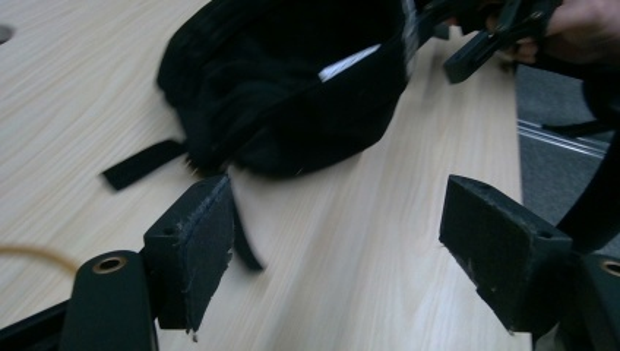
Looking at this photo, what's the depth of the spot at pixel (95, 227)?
8.0 inches
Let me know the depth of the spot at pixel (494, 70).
13.4 inches
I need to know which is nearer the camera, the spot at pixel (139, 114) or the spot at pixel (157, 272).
the spot at pixel (157, 272)
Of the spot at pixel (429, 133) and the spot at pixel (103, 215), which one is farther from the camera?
the spot at pixel (429, 133)
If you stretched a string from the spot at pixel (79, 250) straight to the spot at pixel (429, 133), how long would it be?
10.7 inches
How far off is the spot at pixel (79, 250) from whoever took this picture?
7.6 inches
